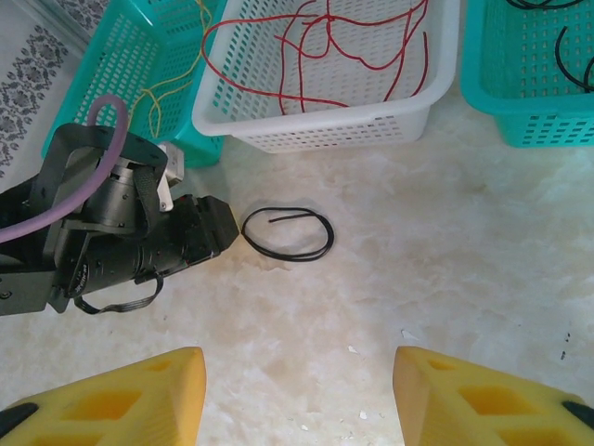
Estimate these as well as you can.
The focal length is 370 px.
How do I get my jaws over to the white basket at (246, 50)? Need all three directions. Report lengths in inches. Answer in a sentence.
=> From the current fingertip position, the white basket at (246, 50) is reached by moving 2.5 inches to the left, 2.9 inches up and 17.2 inches forward.
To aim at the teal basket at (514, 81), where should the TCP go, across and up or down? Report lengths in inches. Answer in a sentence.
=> The alignment correction needed for the teal basket at (514, 81) in the gripper's own frame is 8.7 inches to the right and 1.8 inches up.
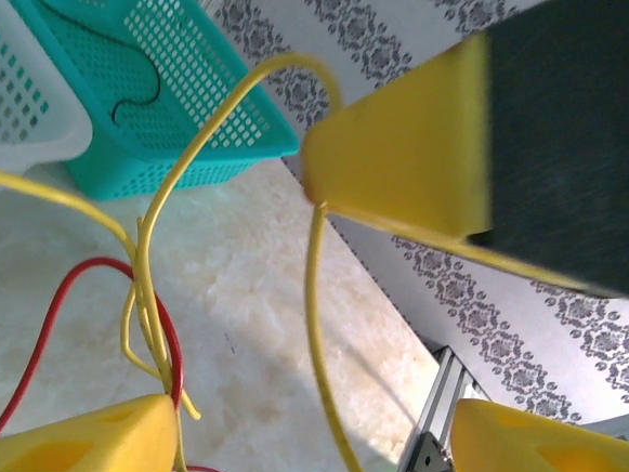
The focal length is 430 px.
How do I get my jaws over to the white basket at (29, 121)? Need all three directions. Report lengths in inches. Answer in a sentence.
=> From the current fingertip position, the white basket is reached by moving 7.9 inches to the left, 1.2 inches up and 9.4 inches forward.
